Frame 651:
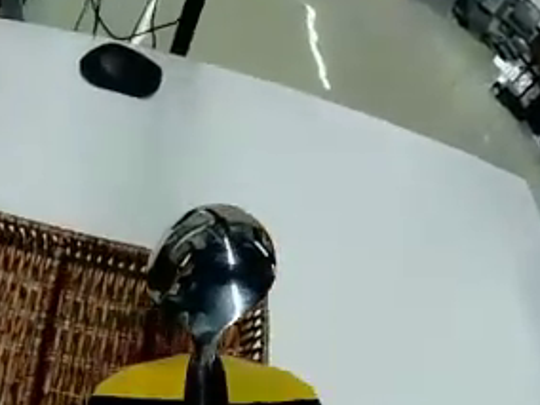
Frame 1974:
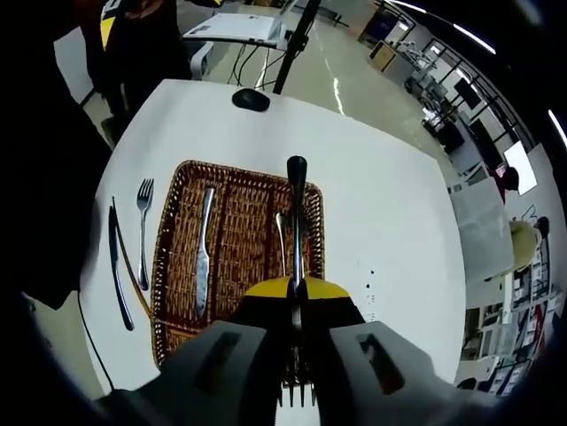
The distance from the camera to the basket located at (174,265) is 237 millimeters.
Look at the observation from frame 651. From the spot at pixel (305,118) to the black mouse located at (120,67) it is 255 millimeters.
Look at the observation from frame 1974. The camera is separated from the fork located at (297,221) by 147 millimeters.
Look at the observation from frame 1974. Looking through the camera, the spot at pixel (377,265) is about 364 millimeters away.
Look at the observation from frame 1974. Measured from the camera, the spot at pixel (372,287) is 338 millimeters away.
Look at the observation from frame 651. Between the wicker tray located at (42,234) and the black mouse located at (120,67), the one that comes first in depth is the wicker tray.
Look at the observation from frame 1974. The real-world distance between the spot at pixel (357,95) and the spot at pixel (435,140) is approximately 2121 millimeters.
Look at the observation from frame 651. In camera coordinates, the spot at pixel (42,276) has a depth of 286 millimeters.
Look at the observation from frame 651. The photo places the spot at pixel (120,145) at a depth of 397 millimeters.
